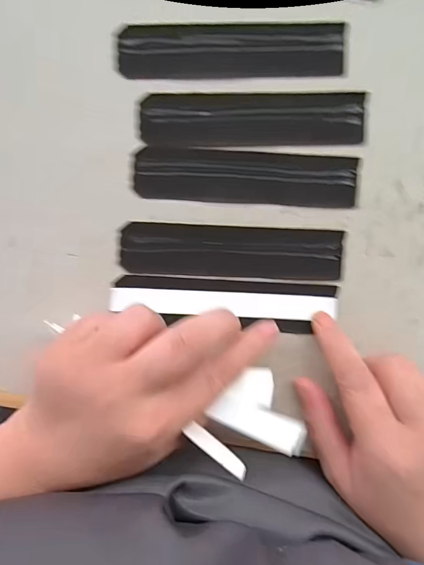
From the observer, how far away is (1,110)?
24.6cm

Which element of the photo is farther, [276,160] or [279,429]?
[276,160]

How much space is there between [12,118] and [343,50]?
211 millimetres

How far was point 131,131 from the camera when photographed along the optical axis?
24.2 centimetres

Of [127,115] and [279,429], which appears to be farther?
[127,115]

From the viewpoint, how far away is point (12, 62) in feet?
0.810

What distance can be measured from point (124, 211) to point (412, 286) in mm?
187

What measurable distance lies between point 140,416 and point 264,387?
71 mm

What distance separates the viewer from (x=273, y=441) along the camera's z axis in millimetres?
209

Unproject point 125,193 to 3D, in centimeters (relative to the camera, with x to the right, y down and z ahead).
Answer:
(-5.4, -5.5, 24.3)

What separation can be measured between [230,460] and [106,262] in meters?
0.137

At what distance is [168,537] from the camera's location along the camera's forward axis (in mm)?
159

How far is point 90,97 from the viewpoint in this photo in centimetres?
24.4

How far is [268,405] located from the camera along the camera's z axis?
0.213 metres

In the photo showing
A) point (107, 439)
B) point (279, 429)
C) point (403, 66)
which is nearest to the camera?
point (107, 439)

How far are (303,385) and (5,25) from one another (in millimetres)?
292

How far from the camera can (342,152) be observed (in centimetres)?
24.4

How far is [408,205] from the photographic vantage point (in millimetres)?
244

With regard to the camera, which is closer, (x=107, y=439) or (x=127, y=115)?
(x=107, y=439)

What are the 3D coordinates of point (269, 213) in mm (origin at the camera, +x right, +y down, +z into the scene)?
(35, -43, 242)

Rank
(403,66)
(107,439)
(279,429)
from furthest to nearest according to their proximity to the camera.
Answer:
1. (403,66)
2. (279,429)
3. (107,439)

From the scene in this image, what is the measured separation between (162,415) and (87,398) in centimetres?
3.7

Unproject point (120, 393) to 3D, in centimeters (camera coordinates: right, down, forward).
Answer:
(-4.3, 5.2, 18.3)
